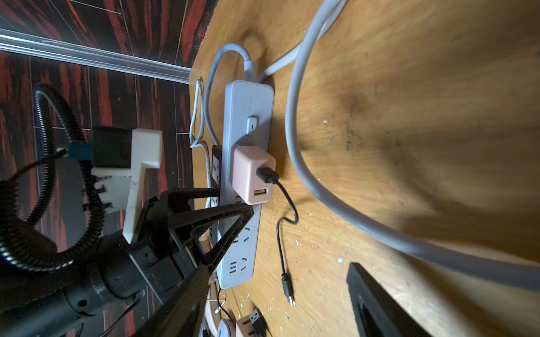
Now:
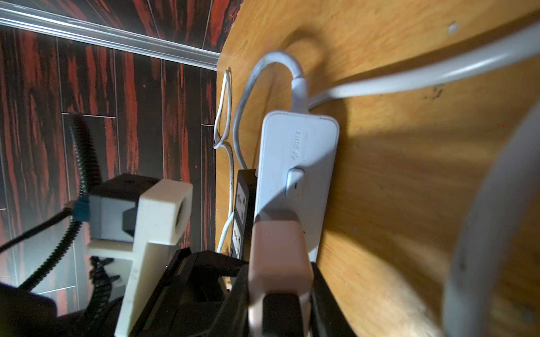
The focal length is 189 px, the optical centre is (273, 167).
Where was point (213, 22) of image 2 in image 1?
[184, 40]
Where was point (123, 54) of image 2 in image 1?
[97, 71]
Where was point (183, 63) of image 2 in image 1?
[156, 77]
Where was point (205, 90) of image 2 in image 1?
[179, 101]
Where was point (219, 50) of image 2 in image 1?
[191, 65]
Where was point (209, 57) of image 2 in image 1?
[181, 72]
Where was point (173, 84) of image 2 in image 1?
[148, 97]
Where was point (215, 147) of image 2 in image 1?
[191, 147]
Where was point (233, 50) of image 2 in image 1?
[203, 62]
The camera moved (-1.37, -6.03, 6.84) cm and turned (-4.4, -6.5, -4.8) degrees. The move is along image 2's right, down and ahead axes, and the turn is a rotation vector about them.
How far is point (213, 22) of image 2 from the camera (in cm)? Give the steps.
In image 1: (184, 40)
Lens distortion: small, but non-square pixels can throw off triangulation
Depth ≈ 43.5 cm
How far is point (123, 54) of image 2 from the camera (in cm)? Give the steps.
In image 1: (97, 71)
Lens distortion: small, but non-square pixels can throw off triangulation
Depth ≈ 53.3 cm
